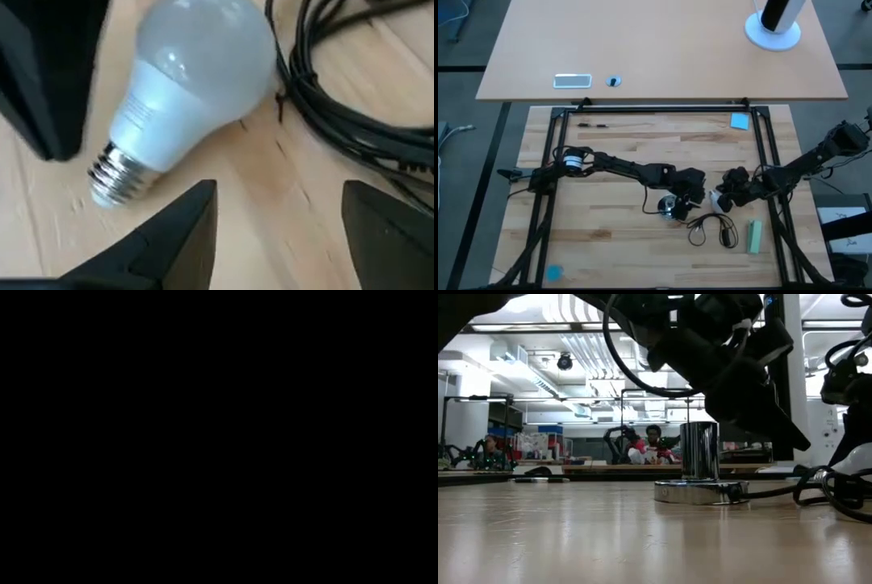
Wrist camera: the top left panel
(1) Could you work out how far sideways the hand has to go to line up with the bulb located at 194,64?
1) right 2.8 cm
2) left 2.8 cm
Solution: 2
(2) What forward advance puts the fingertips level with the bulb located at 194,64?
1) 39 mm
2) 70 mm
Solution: 1
